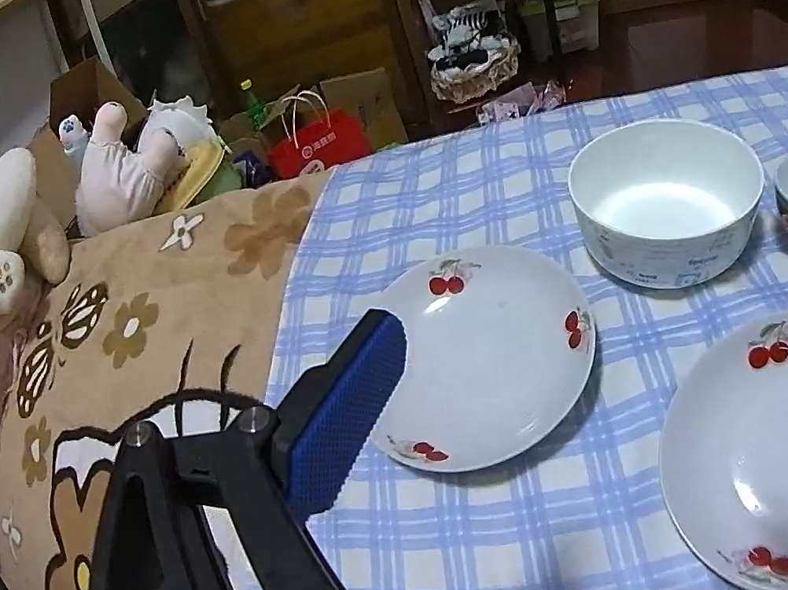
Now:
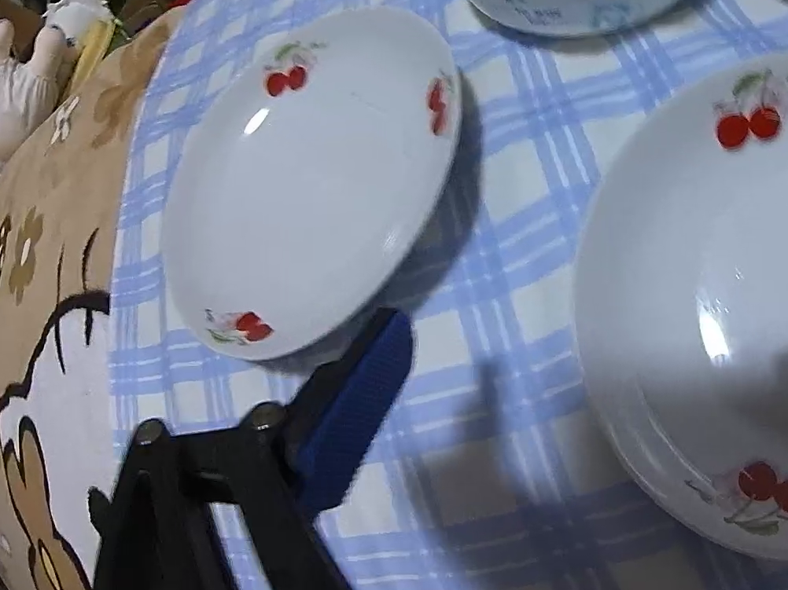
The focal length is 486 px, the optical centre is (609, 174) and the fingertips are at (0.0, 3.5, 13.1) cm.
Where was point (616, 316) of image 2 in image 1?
[683, 462]
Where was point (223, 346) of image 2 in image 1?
[409, 461]
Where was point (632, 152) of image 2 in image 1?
[698, 369]
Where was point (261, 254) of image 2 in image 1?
[433, 405]
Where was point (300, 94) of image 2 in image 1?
[459, 297]
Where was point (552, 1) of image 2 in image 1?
[652, 270]
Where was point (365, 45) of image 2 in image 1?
[513, 274]
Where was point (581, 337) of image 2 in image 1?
[663, 471]
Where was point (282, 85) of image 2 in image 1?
[443, 287]
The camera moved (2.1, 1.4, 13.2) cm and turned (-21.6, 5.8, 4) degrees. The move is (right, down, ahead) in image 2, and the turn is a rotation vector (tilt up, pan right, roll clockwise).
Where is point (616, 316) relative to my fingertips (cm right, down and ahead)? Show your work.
Match in image 1: (683, 462)
Lens distortion: too large to triangulate
Depth ≈ 15.9 cm
Right of the camera ≈ 0.2 cm
Down from the camera ≈ 4.8 cm
Offset = (right, down, depth) - fingertips = (0.2, 4.8, 15.9) - (0.0, 3.5, 13.1) = (0.2, 1.3, 2.8) cm
Between the fingers? no
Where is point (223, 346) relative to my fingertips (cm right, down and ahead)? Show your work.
Match in image 1: (409, 461)
Lens distortion: too large to triangulate
Depth ≈ 14.2 cm
Right of the camera ≈ -15.8 cm
Down from the camera ≈ 7.0 cm
Offset = (right, down, depth) - fingertips = (-15.8, 7.0, 14.2) - (0.0, 3.5, 13.1) = (-15.8, 3.5, 1.1) cm
Between the fingers? no
